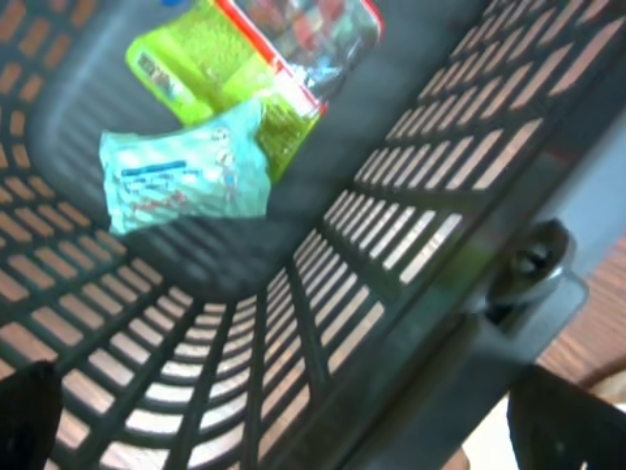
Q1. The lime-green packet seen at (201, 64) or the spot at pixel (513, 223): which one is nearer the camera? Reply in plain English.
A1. In the depth comparison of the lime-green packet seen at (201, 64) and the spot at pixel (513, 223), the closer one is the spot at pixel (513, 223).

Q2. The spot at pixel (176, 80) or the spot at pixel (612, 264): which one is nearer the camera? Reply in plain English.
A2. In the depth comparison of the spot at pixel (176, 80) and the spot at pixel (612, 264), the closer one is the spot at pixel (176, 80).

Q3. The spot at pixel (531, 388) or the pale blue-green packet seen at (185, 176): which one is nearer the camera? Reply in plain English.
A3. In the depth comparison of the spot at pixel (531, 388) and the pale blue-green packet seen at (185, 176), the closer one is the spot at pixel (531, 388).

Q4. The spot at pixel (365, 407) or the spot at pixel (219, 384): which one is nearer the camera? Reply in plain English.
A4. In the depth comparison of the spot at pixel (365, 407) and the spot at pixel (219, 384), the closer one is the spot at pixel (365, 407).

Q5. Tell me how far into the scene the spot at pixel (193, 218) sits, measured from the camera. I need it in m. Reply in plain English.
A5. Measured from the camera, the spot at pixel (193, 218) is 0.330 m away.

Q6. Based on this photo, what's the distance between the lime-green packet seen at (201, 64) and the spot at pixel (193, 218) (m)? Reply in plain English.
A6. The segment joining the lime-green packet seen at (201, 64) and the spot at pixel (193, 218) has a length of 0.116 m.

